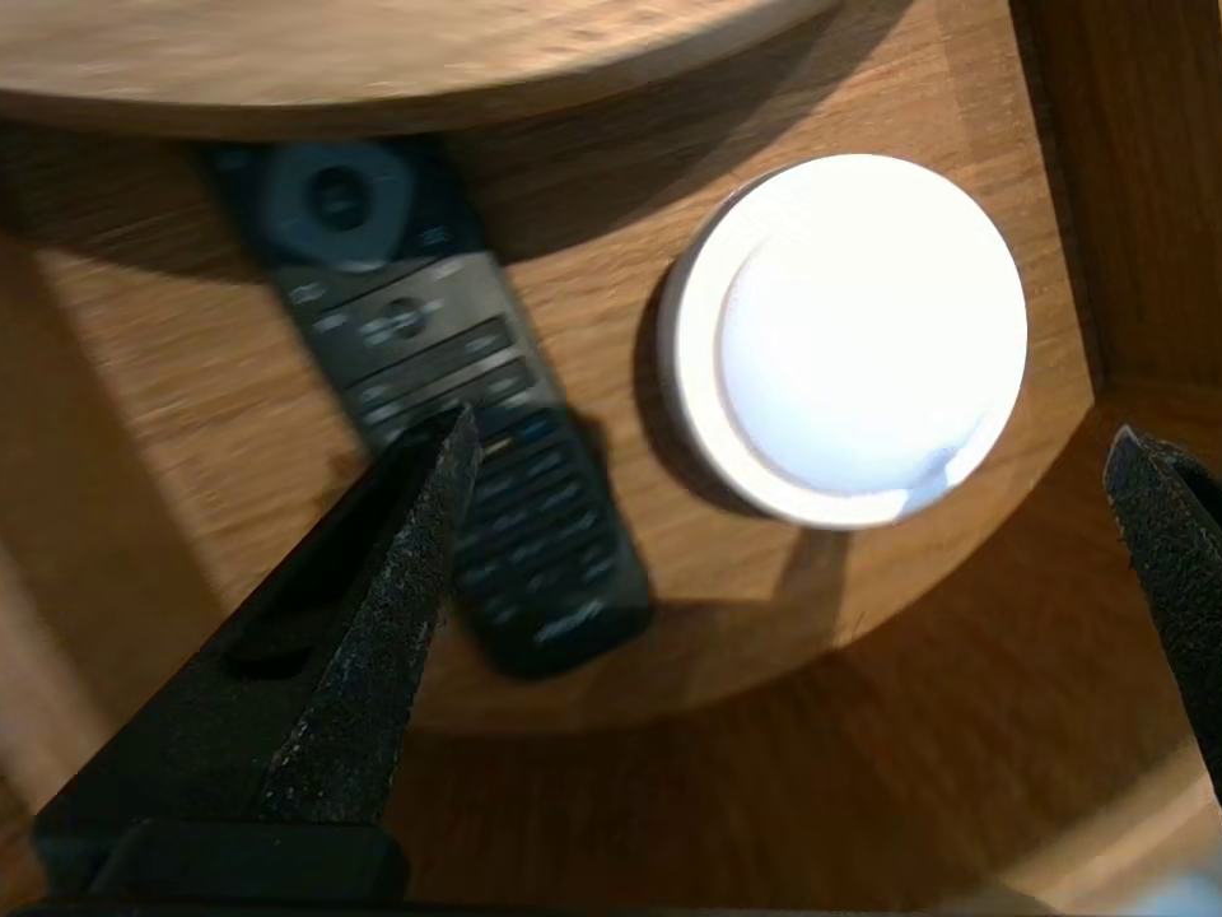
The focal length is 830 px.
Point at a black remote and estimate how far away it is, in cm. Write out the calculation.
Location: (358, 224)
Endpoints: (357, 427), (529, 327)
Size in pixels = sqrt((529 - 357)^2 + (427 - 327)^2) = 199 px
Actual size ≈ 4.8 cm
Distance = focal length * actual size / size in pixels = 830 * 4.8 / 199 = 20.0 cm
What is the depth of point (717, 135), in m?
0.22
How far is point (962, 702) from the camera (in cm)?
20.0
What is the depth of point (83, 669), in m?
0.15
